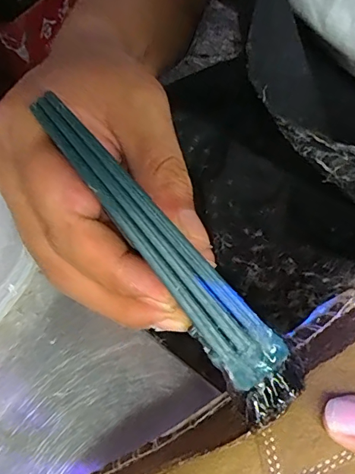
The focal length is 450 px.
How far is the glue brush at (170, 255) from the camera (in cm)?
15.6
